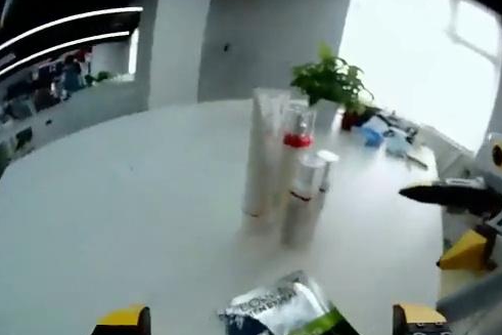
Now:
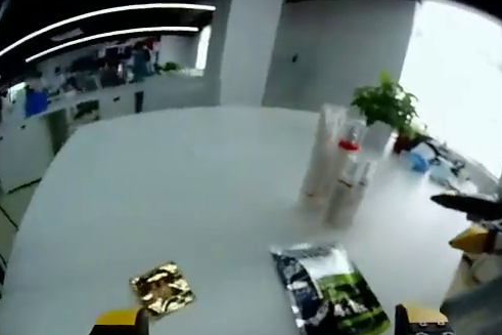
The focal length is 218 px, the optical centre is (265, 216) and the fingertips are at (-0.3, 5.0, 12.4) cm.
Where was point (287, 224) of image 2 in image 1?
[233, 262]
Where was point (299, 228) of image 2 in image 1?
[249, 264]
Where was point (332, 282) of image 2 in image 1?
out of view
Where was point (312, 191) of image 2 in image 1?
[257, 210]
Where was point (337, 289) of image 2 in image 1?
out of view
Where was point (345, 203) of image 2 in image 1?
[302, 218]
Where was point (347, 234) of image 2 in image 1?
[310, 252]
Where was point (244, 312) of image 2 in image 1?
out of view
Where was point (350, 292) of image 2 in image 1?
out of view
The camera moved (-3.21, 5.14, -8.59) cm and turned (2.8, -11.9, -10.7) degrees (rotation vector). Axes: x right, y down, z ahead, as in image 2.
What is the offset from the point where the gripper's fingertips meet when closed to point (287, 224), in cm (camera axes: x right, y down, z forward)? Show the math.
In image 1: (233, 262)
Lens distortion: small
Corrected for the turn = (233, 262) rotated by (-2.8, 11.9, 10.7) degrees = (269, 270)
Disparity in y = 270 - 224 = 46 px
Pixels from centre = 270 - 216 = 54 px
Depth = (focal length * move down - pixels from centre * move ahead) / disparity = (218 * 5.14 - 54 * (-8.59)) / 46 = (1120.52 - (-463.86)) / 46 = 1584.38 / 46 = 34.4 cm
Right of the camera = (x - centre x) * depth / focal length = (287 - 265) * 34.4 / 218 = 3.5 cm
Down from the camera = (y - centre y) * depth / focal length = (224 - 216) * 34.4 / 218 = 1.3 cm
Offset = (right, down, depth) - fingertips = (3.5, 1.3, 34.4) - (-0.3, 5.0, 12.4) = (3.8, -3.7, 22.0) cm
Between the fingers? no
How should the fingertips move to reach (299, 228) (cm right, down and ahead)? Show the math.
In image 1: (249, 264)
Lens distortion: small
Corrected for the turn = (249, 264) rotated by (-2.8, 11.9, 10.7) degrees = (284, 276)
Disparity in y = 276 - 228 = 48 px
Pixels from centre = 276 - 216 = 60 px
Depth = (focal length * move down - pixels from centre * move ahead) / disparity = (218 * 5.14 - 60 * (-8.59)) / 48 = (1120.52 - (-515.4)) / 48 = 1635.92 / 48 = 34.1 cm
Right of the camera = (x - centre x) * depth / focal length = (299 - 265) * 34.1 / 218 = 5.3 cm
Down from the camera = (y - centre y) * depth / focal length = (228 - 216) * 34.1 / 218 = 1.9 cm
Offset = (right, down, depth) - fingertips = (5.3, 1.9, 34.1) - (-0.3, 5.0, 12.4) = (5.6, -3.1, 21.7) cm
Between the fingers? no
